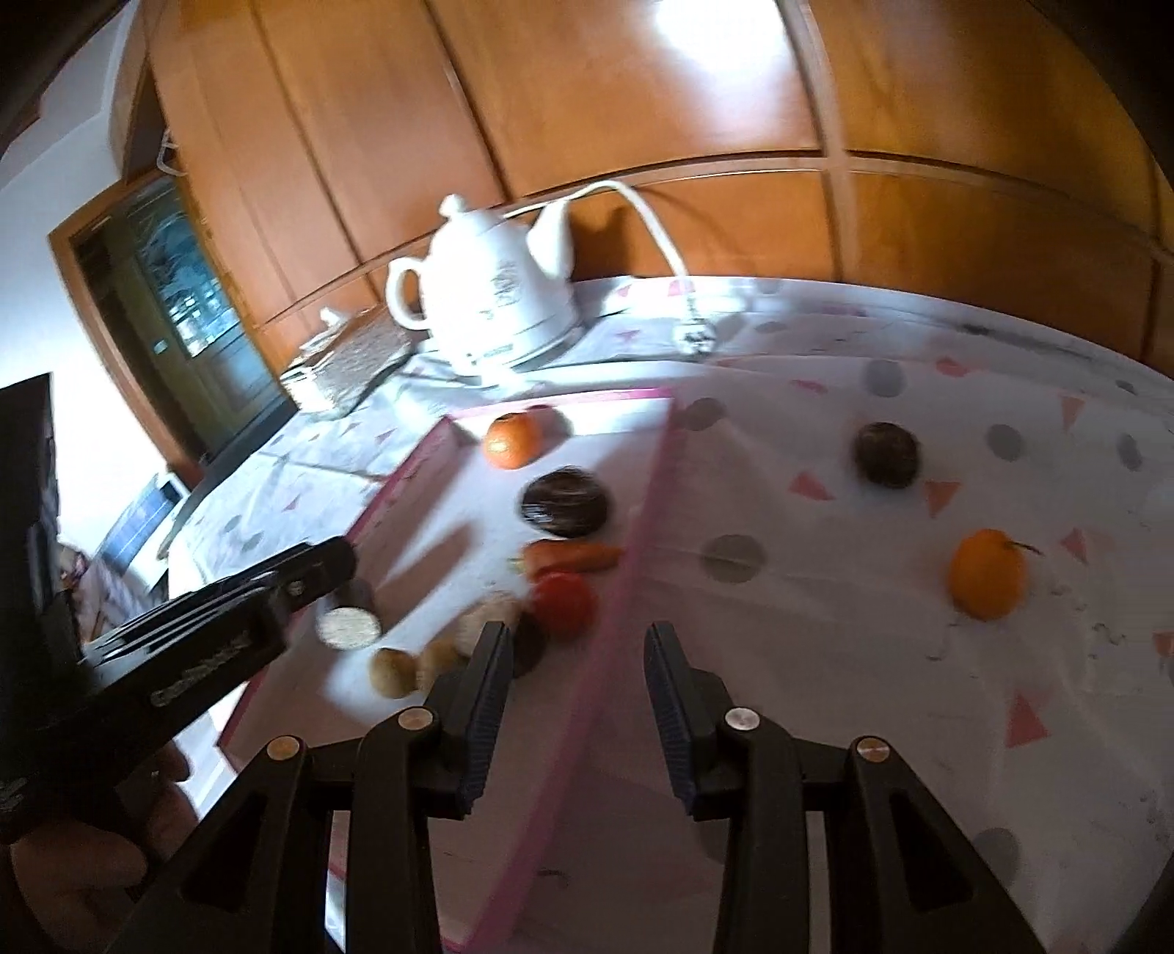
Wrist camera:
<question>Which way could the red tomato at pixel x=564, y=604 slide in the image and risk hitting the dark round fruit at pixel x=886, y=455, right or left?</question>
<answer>right</answer>
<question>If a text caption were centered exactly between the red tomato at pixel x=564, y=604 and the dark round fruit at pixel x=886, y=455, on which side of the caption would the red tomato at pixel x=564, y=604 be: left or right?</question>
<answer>left</answer>
